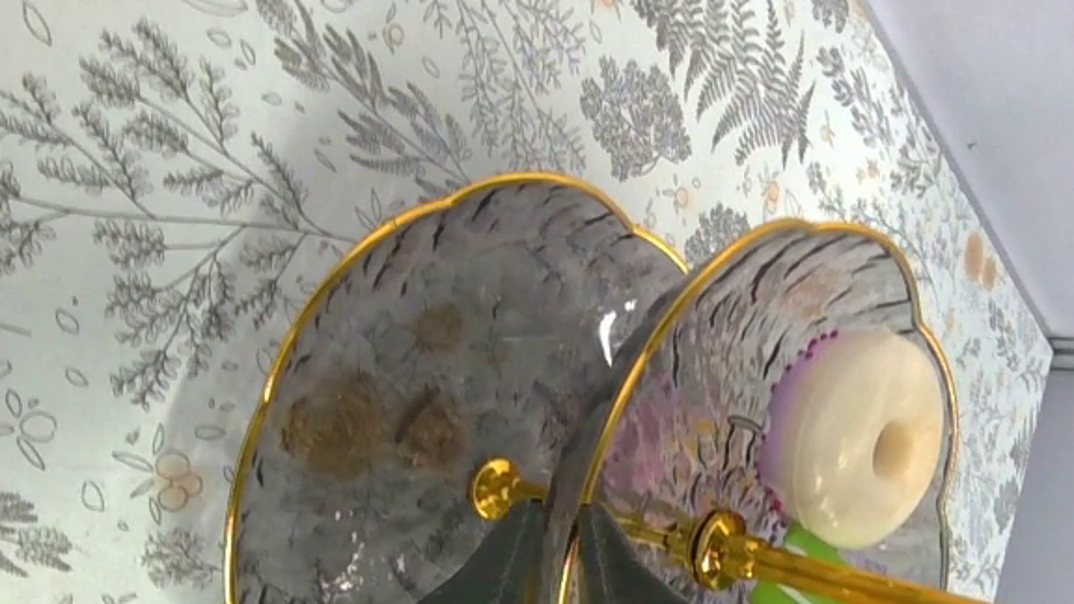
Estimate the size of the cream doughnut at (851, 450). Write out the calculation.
Actual span ≈ 6.0 cm
Opposite edges: (803, 525), (904, 340)
Span in pixels = √((904 − 803)² + (525 − 340)²) = 211 px
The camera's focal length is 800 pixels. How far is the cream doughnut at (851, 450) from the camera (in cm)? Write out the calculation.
Depth = focal length × actual span / span in pixels = 800 × 6.0 / 211 = 22.7 cm
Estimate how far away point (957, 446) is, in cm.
66.9
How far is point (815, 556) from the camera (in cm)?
23.2
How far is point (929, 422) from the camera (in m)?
0.244
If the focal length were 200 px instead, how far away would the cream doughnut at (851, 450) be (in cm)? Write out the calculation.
Depth = focal length × actual span / span in pixels = 200 × 6.0 / 211 = 5.7 cm
